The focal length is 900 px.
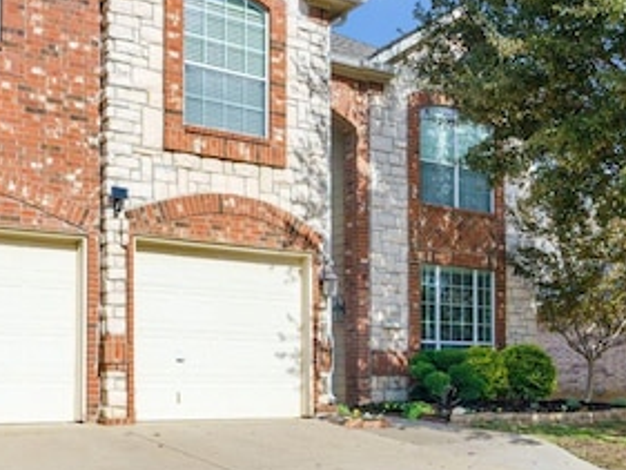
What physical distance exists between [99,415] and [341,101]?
7696 millimetres

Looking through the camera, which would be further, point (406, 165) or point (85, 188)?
point (406, 165)

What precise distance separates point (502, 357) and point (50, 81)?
30.2 feet

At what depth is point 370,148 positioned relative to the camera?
16.8 meters

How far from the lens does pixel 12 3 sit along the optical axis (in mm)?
11226

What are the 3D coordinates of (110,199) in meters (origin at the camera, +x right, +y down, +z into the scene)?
(-2.62, -0.46, 11.53)

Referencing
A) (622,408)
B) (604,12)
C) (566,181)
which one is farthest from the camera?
(622,408)

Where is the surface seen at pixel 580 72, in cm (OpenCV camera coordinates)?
(353, -215, 1202)

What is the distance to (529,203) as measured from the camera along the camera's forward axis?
46.6 feet

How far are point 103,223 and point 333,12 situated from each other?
17.4ft

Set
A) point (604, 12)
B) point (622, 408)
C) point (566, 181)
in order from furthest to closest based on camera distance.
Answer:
point (622, 408) > point (566, 181) > point (604, 12)

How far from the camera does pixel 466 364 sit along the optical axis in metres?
15.8

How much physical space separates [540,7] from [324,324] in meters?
5.45

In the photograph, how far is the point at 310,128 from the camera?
13795 mm

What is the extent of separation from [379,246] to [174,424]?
6183mm

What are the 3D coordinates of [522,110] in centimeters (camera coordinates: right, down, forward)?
(293, -174, 1271)

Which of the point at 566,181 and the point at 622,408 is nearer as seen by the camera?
the point at 566,181

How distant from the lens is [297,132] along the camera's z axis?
13.6 meters

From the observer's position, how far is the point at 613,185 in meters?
12.4

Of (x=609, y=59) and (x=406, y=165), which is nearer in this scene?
(x=609, y=59)

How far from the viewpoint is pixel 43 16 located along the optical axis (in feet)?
37.6

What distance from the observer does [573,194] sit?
13133mm

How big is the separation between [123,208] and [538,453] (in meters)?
5.94
